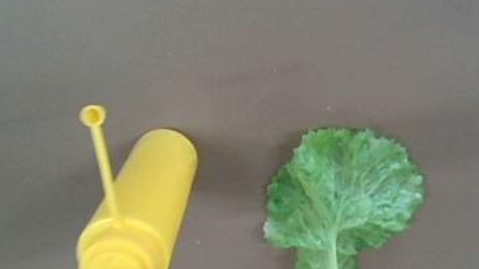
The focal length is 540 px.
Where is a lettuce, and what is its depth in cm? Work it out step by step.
Location: (341, 205)
Edge pixels: (266, 189), (378, 246)
Apparent span = √((378 − 266)² + (246 − 189)²) = 126 px
Physical span ≈ 10.4 cm
Distance = focal length × physical span ÷ apparent span = 540 × 10.4 ÷ 126 = 44.6 cm
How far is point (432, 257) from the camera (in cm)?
45.2
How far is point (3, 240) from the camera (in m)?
0.43
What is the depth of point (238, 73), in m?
0.38
